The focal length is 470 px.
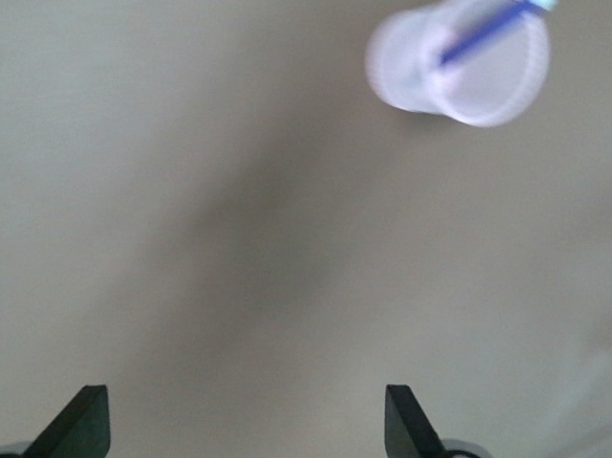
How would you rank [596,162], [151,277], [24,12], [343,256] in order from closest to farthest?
[24,12] → [151,277] → [343,256] → [596,162]

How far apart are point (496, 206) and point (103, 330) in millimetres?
391

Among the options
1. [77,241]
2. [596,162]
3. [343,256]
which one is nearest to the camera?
[77,241]

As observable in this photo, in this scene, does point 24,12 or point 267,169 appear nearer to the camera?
point 24,12

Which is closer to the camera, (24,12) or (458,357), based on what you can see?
(24,12)

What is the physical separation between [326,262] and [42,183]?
250mm

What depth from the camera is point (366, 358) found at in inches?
19.18

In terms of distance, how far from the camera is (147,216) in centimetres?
38.1

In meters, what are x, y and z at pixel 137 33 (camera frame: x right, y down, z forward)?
(-0.126, -0.146, 0.336)

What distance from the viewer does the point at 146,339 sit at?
415mm

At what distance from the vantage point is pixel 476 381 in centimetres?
53.9

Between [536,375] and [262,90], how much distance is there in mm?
455

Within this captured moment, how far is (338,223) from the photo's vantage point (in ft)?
1.420

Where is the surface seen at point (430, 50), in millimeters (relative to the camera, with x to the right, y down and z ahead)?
(89, -128, 336)

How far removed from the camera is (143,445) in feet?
1.471

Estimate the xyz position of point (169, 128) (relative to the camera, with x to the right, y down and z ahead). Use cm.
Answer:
(-10.9, -8.0, 36.4)

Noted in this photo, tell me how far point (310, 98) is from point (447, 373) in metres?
0.333

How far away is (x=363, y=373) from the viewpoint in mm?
492

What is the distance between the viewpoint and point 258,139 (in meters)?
0.388

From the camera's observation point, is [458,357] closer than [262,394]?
No

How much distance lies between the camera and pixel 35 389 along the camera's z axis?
0.400 meters

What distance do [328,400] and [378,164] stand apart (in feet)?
0.820

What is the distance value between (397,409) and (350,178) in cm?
30.2
